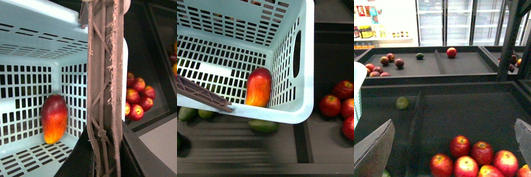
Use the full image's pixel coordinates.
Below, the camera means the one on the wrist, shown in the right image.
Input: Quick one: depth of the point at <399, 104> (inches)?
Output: 28.1 inches
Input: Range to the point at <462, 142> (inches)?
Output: 21.2 inches
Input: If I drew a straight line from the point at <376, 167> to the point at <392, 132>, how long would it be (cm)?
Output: 2.4 centimetres
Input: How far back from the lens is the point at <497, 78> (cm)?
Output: 91.4 centimetres
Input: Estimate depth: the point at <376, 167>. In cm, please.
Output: 7.7 centimetres
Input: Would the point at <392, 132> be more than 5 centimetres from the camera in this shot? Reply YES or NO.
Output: YES
